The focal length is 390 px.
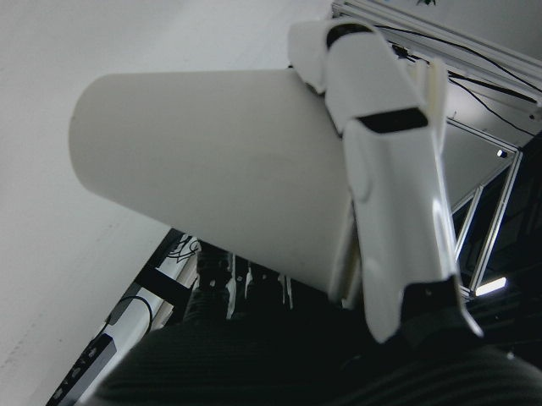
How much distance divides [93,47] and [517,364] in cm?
29.8

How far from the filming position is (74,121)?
15.6 centimetres

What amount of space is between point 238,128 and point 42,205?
0.798 feet

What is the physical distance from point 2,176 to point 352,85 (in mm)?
253

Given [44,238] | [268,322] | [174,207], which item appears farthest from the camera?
[44,238]

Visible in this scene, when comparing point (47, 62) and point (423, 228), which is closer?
point (423, 228)

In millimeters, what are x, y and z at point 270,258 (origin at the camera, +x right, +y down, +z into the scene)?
(-1, 17, 129)

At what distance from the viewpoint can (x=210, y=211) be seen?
5.17 inches

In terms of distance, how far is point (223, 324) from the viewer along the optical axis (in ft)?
0.324

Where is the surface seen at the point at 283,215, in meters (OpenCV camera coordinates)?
(0.003, 0.003, 0.119)

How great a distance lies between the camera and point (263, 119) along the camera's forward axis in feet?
0.394

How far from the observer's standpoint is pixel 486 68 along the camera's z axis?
2.201 feet

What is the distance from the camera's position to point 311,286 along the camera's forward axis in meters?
0.131

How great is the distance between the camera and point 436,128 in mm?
95

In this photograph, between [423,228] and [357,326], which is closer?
[423,228]

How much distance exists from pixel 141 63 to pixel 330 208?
10.85 inches

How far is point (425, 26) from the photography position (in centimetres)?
68.8

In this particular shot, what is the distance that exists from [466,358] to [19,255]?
0.326 meters

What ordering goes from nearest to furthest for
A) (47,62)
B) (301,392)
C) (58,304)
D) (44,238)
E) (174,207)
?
(301,392) < (174,207) < (47,62) < (44,238) < (58,304)

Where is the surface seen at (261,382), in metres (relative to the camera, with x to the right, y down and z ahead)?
(-0.002, 0.036, 0.081)

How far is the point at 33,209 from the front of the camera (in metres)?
0.292

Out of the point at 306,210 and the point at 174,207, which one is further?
the point at 174,207

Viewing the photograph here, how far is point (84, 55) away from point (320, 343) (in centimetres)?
26.2
